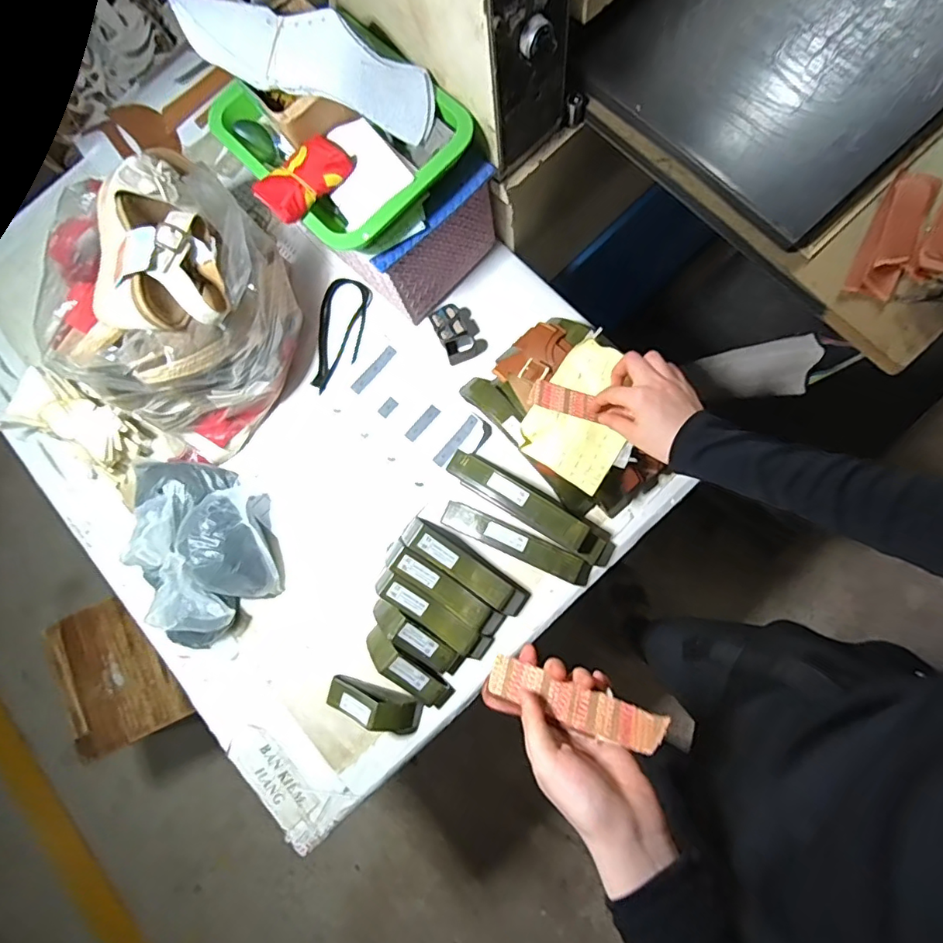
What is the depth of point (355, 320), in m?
0.697
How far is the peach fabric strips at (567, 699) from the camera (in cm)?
39.4
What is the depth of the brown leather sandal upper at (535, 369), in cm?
60.8
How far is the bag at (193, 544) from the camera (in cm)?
62.4
